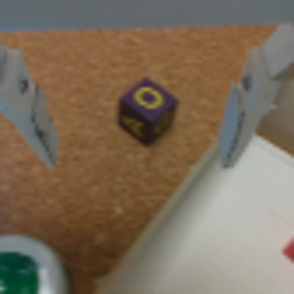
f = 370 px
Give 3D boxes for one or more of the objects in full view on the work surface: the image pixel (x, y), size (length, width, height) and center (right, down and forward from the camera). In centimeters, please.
- purple letter cube: [145, 113]; [3.7, 3.4, 3.6]; [0.0, -2.7, 30.9] cm

